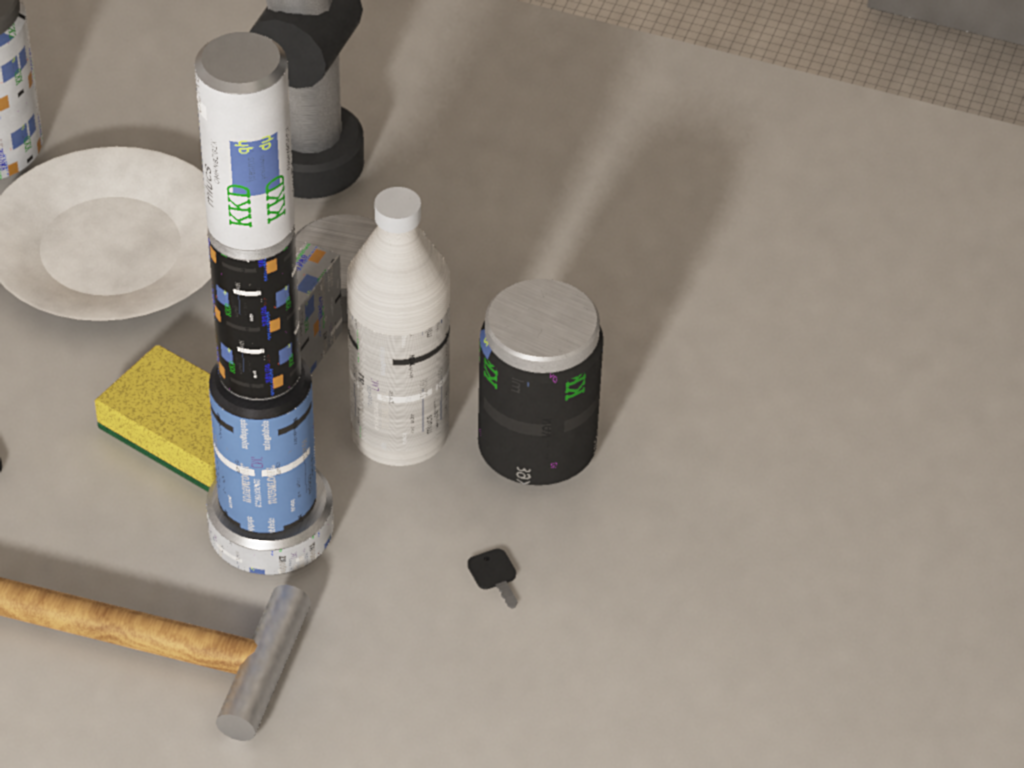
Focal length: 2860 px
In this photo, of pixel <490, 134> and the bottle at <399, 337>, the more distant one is pixel <490, 134>.
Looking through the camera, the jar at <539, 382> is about 1.90 m away.
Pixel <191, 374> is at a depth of 2.01 m.
